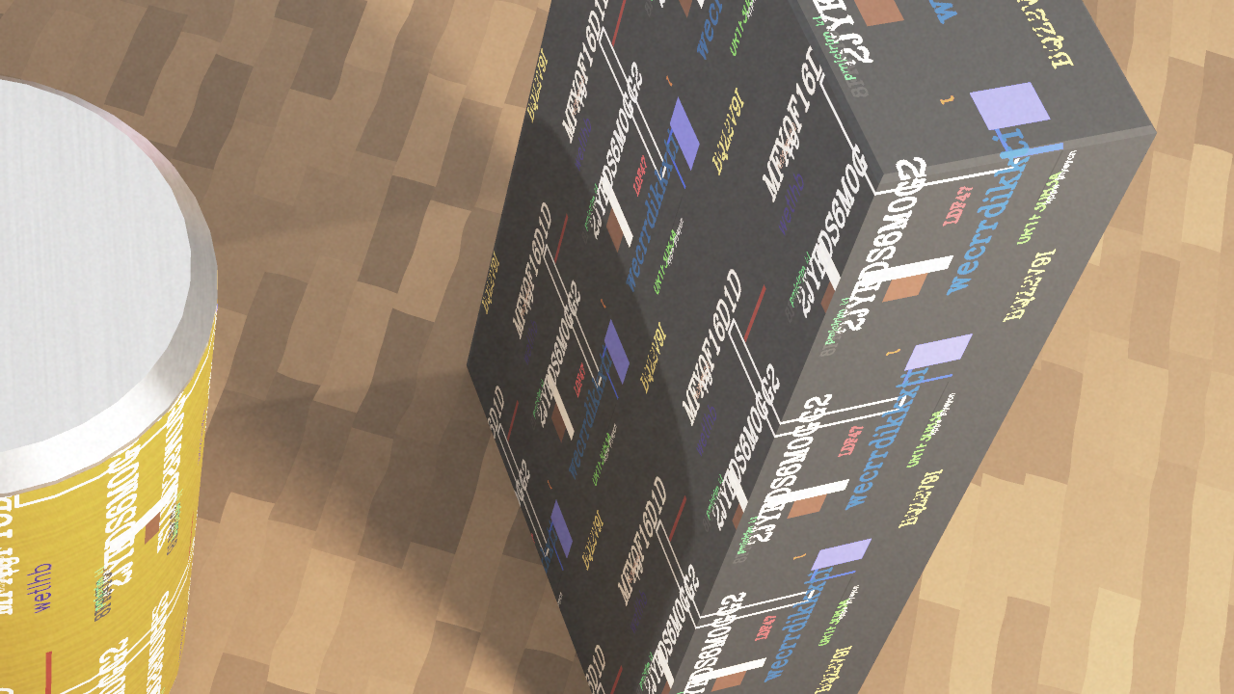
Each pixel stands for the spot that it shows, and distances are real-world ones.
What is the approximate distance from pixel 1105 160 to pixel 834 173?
3.5 cm

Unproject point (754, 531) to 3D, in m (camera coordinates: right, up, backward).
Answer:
(0.020, -0.027, -0.403)

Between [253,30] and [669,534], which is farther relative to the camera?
[253,30]

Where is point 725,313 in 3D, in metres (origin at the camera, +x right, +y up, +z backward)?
(0.016, 0.005, -0.389)

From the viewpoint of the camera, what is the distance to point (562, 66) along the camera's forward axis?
434 mm

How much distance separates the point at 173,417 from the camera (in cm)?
38.0

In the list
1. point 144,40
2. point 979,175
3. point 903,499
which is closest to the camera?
point 979,175

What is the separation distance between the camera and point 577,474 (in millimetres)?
466

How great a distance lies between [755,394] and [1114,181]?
61 mm

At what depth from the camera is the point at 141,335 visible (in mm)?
377

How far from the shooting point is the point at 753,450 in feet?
1.27

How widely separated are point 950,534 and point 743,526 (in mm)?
123

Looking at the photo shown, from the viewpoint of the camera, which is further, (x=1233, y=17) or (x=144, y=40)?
(x=1233, y=17)

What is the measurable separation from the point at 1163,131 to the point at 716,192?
228 millimetres

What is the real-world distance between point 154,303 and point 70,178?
0.03 meters

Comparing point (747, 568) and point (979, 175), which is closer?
point (979, 175)

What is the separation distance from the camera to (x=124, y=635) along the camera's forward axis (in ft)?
1.37

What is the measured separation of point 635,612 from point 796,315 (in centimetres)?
10.1

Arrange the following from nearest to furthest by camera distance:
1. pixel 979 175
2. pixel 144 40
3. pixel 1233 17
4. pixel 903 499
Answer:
1. pixel 979 175
2. pixel 903 499
3. pixel 144 40
4. pixel 1233 17

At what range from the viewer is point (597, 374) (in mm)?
446

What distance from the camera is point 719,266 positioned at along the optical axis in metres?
0.39

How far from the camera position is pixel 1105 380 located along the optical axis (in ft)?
1.78

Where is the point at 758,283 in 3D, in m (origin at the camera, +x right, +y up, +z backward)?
(0.020, 0.009, -0.375)
